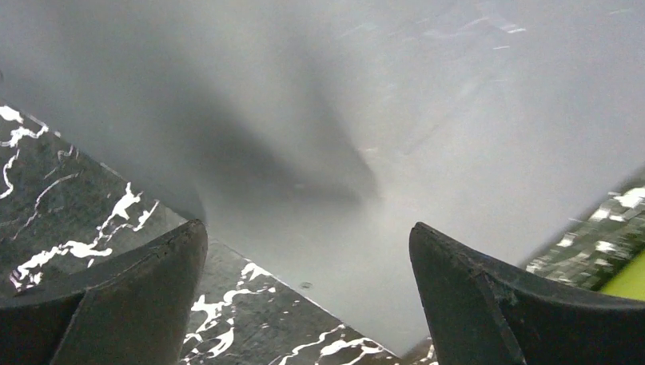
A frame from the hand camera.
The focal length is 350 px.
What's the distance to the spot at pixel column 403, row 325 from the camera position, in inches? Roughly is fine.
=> ~9 in
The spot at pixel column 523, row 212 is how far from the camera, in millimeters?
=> ~197 mm
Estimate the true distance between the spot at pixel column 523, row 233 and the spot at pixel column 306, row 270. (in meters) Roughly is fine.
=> ~0.13 m
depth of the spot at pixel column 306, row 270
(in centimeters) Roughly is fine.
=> ~18 cm
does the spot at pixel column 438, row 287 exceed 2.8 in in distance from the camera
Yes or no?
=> Yes
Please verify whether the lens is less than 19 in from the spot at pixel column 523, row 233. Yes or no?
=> Yes
